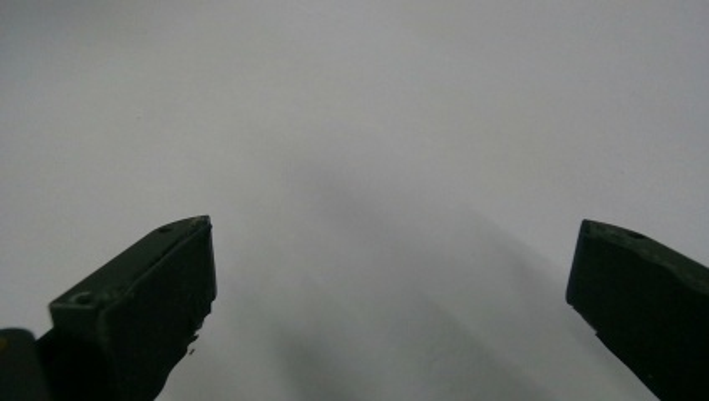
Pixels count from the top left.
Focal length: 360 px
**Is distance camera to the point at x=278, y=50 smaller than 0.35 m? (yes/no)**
yes

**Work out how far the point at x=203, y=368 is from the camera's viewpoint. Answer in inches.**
4.5 in

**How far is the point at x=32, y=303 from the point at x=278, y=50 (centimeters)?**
16.3 cm

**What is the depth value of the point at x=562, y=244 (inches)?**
5.5 in

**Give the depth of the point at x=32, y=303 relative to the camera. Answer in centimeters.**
12.6 cm

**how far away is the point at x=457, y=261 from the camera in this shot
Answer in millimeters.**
136 mm

